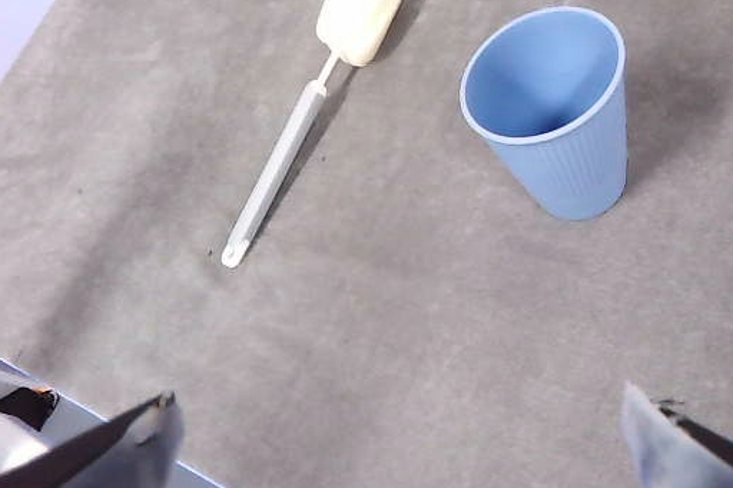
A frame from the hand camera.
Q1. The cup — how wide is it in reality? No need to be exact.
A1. Best guess: 0.08 meters.

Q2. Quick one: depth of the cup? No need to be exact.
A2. Its depth is about 0.38 meters.

